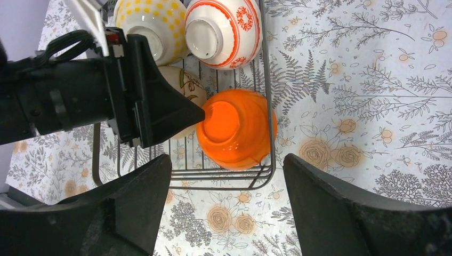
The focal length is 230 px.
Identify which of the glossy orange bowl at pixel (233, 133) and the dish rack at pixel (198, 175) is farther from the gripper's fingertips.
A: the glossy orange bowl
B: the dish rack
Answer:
B
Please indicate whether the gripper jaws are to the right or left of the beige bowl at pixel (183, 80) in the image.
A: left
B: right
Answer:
B
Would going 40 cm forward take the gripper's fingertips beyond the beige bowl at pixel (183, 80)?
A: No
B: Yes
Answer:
B
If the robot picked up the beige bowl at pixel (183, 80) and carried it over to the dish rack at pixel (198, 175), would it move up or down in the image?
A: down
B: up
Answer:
A
